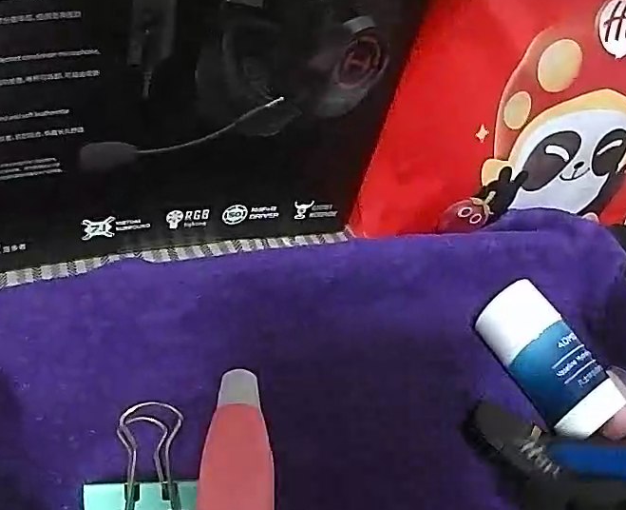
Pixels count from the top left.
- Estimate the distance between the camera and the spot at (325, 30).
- 21.9 centimetres
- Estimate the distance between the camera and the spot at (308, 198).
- 28.1 centimetres
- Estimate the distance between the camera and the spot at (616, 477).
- 18.5 centimetres
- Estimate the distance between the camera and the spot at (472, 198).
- 29.4 centimetres
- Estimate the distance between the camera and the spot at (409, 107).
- 25.7 centimetres
